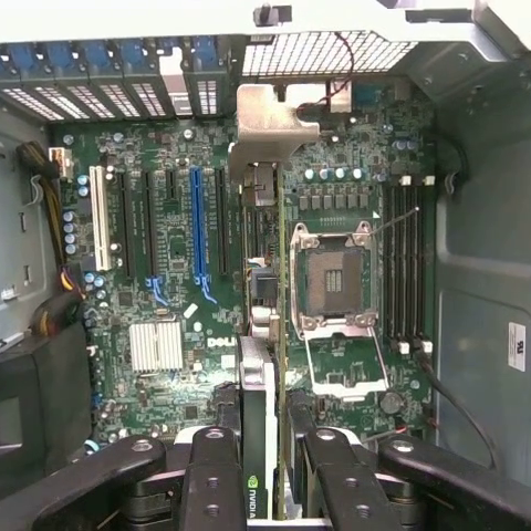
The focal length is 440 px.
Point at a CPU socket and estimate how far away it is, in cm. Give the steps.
Location: (333, 295)
Opposite edges: (332, 234), (334, 334)
Apparent size = √((334 − 332)² + (334 − 234)²) = 100 px
Physical size ≈ 8.6 cm
Depth = focal length × physical size / apparent size = 440 × 8.6 / 100 = 37.8 cm
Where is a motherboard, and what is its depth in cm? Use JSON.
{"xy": [178, 262], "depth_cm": 37.3}
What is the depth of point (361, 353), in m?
0.39
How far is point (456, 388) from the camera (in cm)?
35.9
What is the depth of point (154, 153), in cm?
36.4
